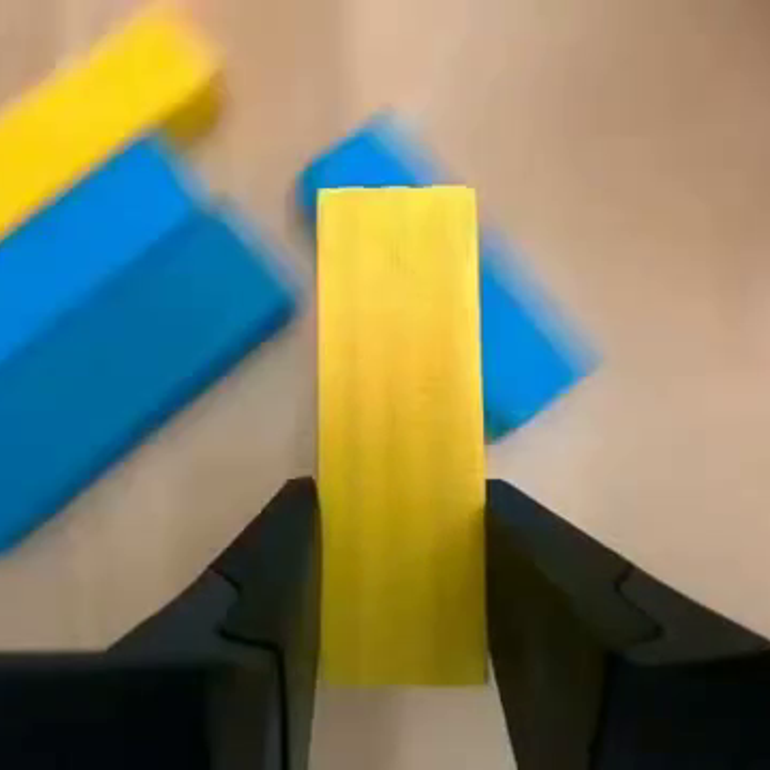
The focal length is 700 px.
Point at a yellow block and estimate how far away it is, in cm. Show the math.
Location: (403, 460)
Edge pixels: (397, 189), (403, 683)
Size in pixels = sqrt((403 - 397)^2 + (683 - 189)^2) = 494 px
True size ≈ 6.7 cm
Distance = focal length * true size / size in pixels = 700 * 6.7 / 494 = 9.5 cm
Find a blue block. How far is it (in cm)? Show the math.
Location: (9, 452)
Edge pixels: (52, 329), (139, 440)
Size in pixels = sqrt((139 - 52)^2 + (440 - 329)^2) = 141 px
True size ≈ 3.1 cm
Distance = focal length * true size / size in pixels = 700 * 3.1 / 141 = 15.4 cm
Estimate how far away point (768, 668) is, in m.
0.041
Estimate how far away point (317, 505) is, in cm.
9.6
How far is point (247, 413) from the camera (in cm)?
16.1
